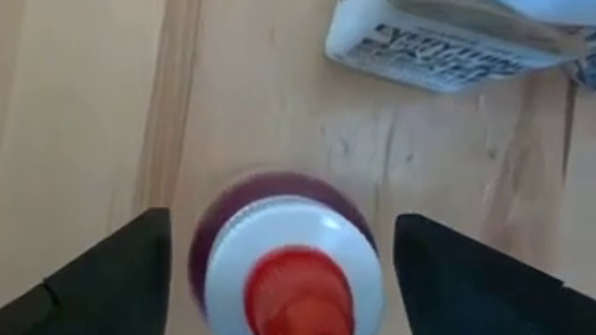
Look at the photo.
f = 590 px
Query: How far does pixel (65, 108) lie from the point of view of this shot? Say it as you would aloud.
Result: seventeen centimetres
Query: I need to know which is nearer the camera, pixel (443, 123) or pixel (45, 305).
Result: pixel (45, 305)
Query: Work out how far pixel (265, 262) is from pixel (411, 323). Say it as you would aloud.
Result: three centimetres
